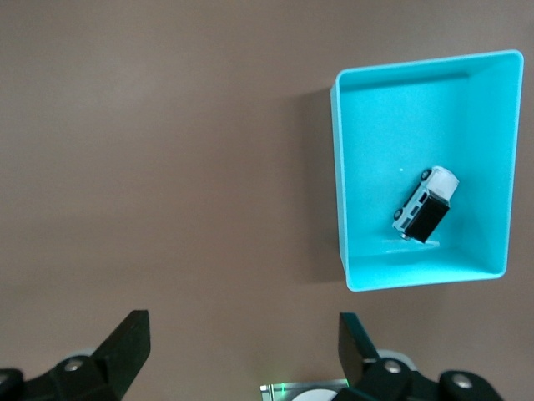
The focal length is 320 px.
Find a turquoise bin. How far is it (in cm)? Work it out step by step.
Location: (340, 167)
Edge pixels: (425, 61), (439, 283)
Apparent size = √((439 − 425)² + (283 − 61)²) = 222 px
True size ≈ 32.1 cm
Distance = focal length × true size ÷ apparent size = 320 × 32.1 ÷ 222 = 46.3 cm
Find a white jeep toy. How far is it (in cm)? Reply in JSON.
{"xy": [426, 205], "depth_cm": 51.0}
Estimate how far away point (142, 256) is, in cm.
58.9
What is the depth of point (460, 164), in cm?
54.5
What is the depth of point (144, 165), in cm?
54.8
